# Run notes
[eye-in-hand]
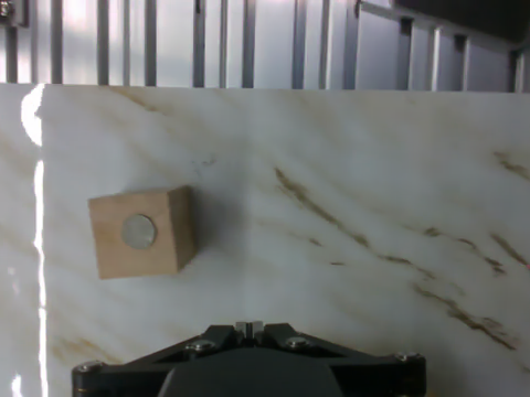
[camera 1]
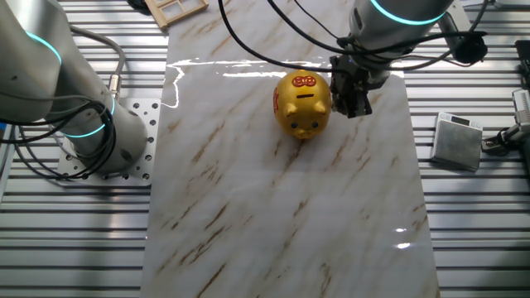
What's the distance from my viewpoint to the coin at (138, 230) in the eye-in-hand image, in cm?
35.3 centimetres

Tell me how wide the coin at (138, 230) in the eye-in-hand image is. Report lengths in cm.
2.5 centimetres

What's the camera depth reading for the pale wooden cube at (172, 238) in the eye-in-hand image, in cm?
35.2 centimetres

